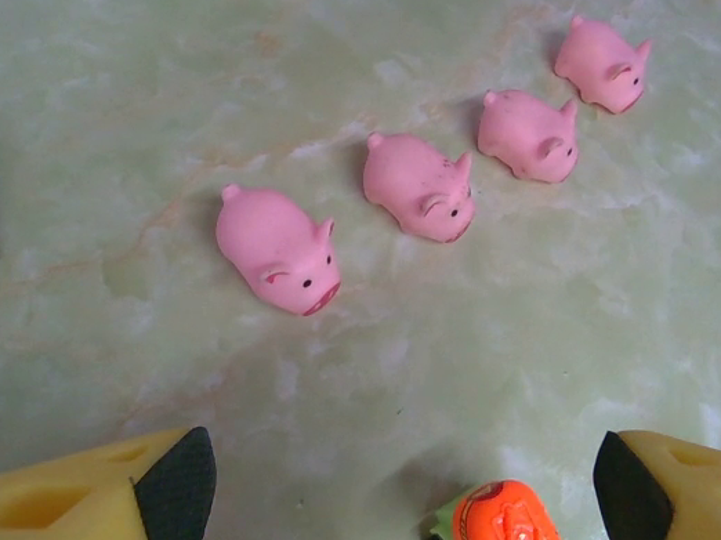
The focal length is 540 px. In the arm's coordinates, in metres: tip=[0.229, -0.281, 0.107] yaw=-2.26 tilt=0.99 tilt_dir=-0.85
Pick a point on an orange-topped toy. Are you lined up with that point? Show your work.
Orange-topped toy: at (504, 536)
Where the gripper would land if it went straight down: (339, 465)
Error right in the picture ≈ 0.042 m
Error up in the picture ≈ -0.020 m
Picture right, in the arm's axes = (cos(yaw), sin(yaw)) = (cos(-2.26), sin(-2.26)) = (-0.636, -0.772)
Picture up, in the arm's axes = (-sin(yaw), cos(yaw)) = (0.772, -0.636)
Move = error right × picture right + error up × picture up = 0.042 × (-0.636, -0.772) + (-0.020) × (0.772, -0.636) = (-0.042, -0.020) m
New position = tip + move = (0.229, -0.281) + (-0.042, -0.020) = (0.187, -0.301) m
Distance to move = √((-0.042)² + (-0.020)²) = 0.047 m
Lined up (within 0.02 m)? 0.047 ≥ 0.02, so no
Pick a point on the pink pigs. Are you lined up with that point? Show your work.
Pink pigs: at (279, 249)
Where the gripper would land if it went straight down: (339, 465)
Error right in the picture ≈ -0.027 m
Error up in the picture ≈ 0.062 m
Picture right, in the arm's axes = (cos(yaw), sin(yaw)) = (cos(-2.26), sin(-2.26)) = (-0.636, -0.772)
Picture up, in the arm's axes = (-sin(yaw), cos(yaw)) = (0.772, -0.636)
Move = error right × picture right + error up × picture up = -0.027 × (-0.636, -0.772) + 0.062 × (0.772, -0.636) = (0.065, -0.019) m
New position = tip + move = (0.229, -0.281) + (0.065, -0.019) = (0.294, -0.300) m
Distance to move = √(0.065² + (-0.019)²) = 0.068 m
Lined up (within 0.02 m)? 0.068 ≥ 0.02, so no
